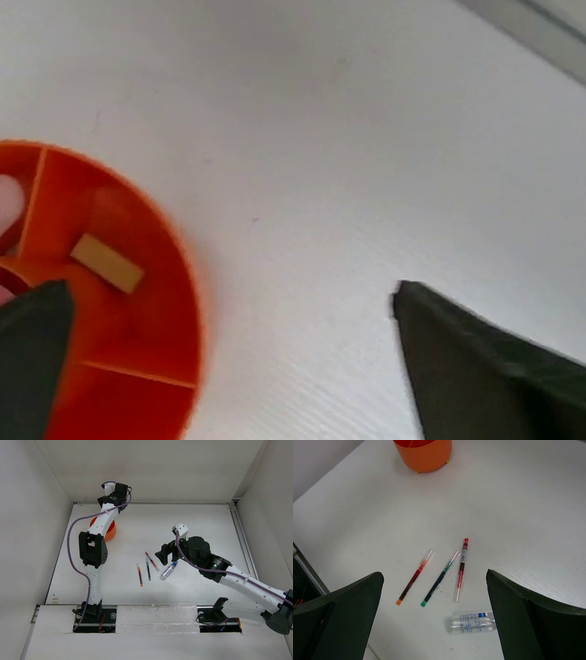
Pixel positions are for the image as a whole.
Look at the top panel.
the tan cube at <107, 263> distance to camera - 9.6in.
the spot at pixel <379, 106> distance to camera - 12.2in.
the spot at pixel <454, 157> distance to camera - 12.2in.
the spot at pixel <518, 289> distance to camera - 12.0in.
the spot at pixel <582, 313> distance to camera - 12.0in.
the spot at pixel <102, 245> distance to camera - 9.7in.
